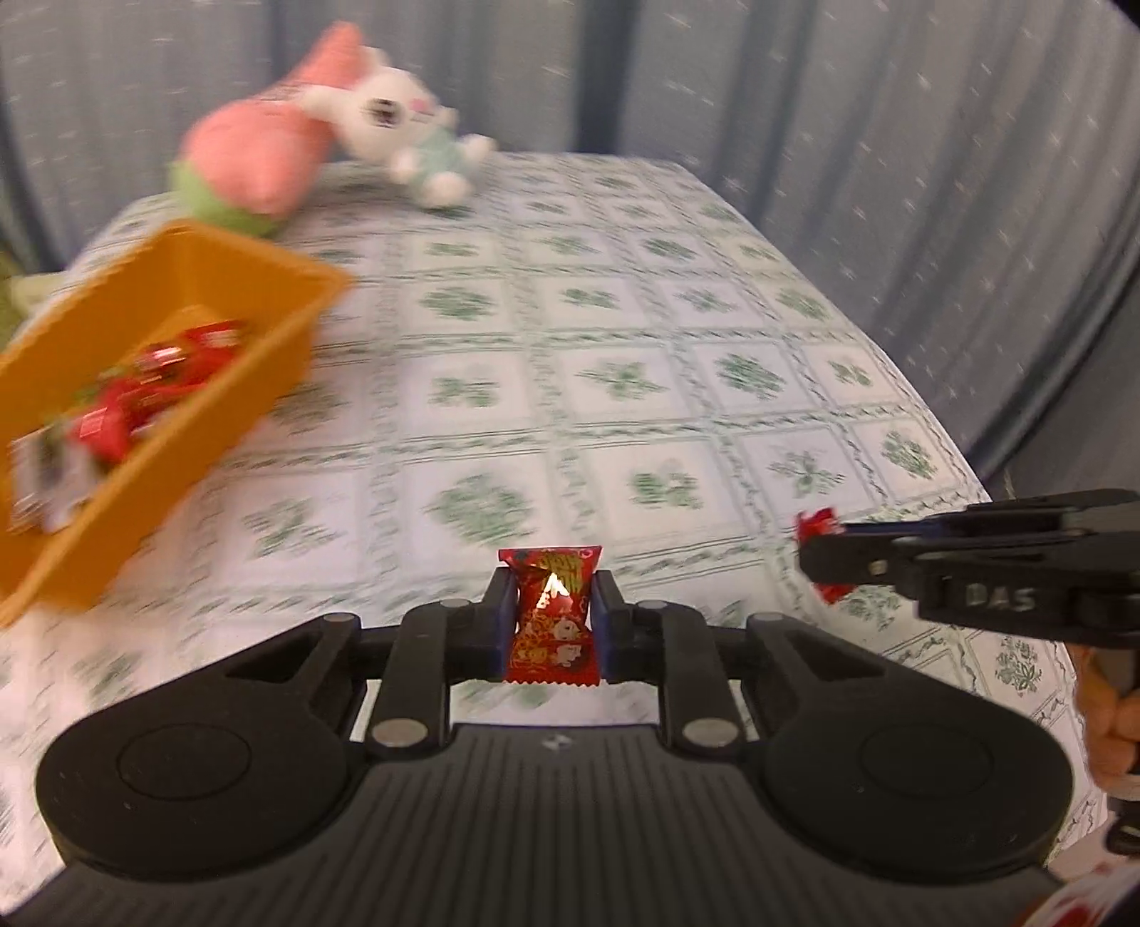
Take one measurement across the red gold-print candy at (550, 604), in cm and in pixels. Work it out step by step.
Actual size ~ 3.8 cm
Endpoints: (550, 547), (550, 683)
Size in pixels = 683 - 547 = 136 px
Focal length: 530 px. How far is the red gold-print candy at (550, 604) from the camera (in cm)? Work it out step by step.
Distance from the camera = focal length * actual size / size in pixels = 530 * 3.8 / 136 = 14.8 cm
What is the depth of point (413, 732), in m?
0.060
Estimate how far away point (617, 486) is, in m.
0.286
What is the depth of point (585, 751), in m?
0.058
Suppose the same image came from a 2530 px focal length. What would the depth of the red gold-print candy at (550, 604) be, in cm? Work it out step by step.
Distance from the camera = focal length * actual size / size in pixels = 2530 * 3.8 / 136 = 70.7 cm
